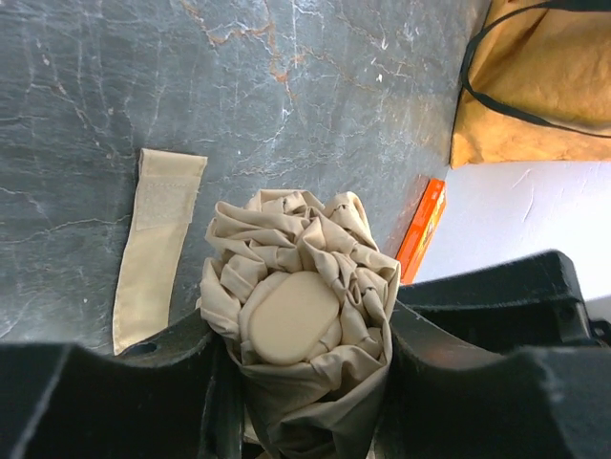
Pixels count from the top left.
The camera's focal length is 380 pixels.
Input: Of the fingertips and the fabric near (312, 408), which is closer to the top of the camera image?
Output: the fingertips
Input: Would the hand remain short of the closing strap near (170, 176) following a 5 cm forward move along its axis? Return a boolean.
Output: false
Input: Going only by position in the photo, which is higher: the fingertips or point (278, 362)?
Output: the fingertips
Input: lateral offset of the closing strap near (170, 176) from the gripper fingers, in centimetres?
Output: left by 5.5 cm
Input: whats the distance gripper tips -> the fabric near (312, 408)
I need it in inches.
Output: about 2.5 in
